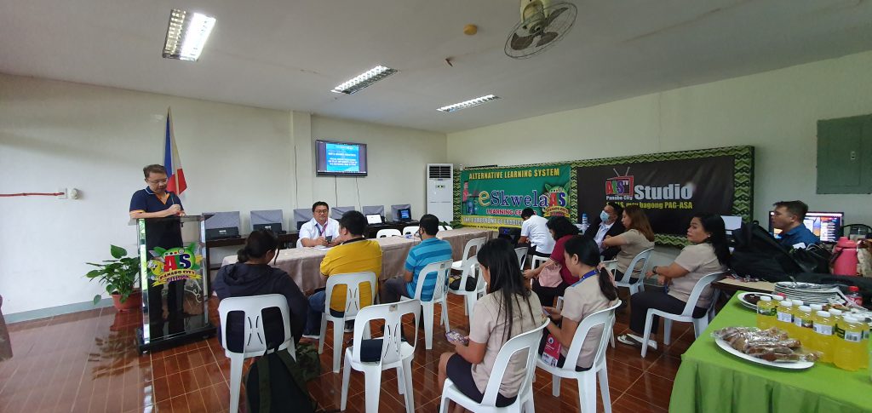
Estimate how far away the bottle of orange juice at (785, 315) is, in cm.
150.6
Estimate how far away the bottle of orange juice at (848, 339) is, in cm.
124.0
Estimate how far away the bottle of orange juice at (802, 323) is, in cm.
143.2
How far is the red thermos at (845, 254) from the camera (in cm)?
235.5
